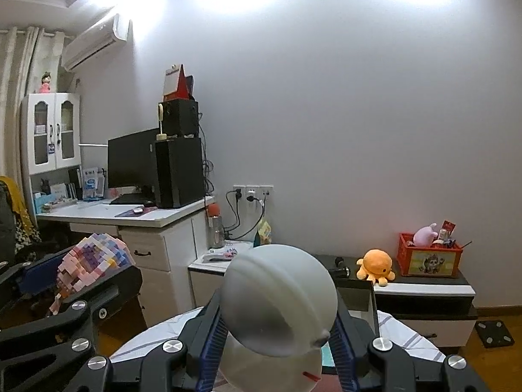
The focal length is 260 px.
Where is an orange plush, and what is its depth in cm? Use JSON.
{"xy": [376, 264], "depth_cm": 113.0}
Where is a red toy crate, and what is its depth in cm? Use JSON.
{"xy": [416, 262], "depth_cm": 115.3}
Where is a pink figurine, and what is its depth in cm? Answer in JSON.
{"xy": [425, 235], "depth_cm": 115.0}
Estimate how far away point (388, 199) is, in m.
1.309
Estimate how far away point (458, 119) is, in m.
1.067
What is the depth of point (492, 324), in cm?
117.7
